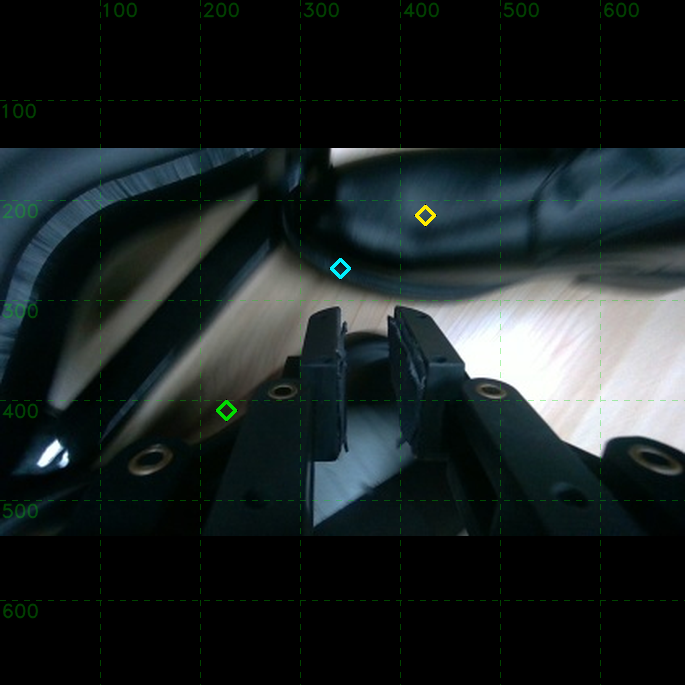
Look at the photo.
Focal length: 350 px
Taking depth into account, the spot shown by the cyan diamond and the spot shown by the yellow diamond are 58 mm apart.
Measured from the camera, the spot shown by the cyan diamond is 203 mm away.
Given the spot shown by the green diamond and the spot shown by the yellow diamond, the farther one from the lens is the spot shown by the green diamond.
